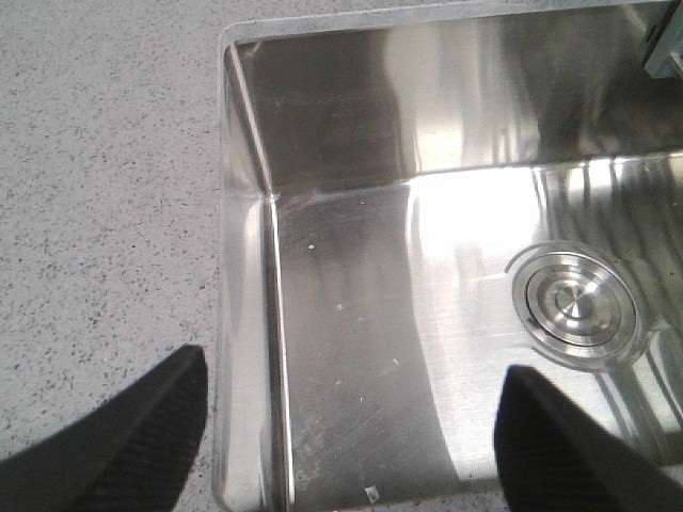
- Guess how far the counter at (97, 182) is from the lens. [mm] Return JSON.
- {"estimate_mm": 322}
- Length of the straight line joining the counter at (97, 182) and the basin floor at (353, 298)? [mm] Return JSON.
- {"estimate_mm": 263}
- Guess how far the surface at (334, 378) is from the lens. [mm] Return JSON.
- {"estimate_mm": 463}
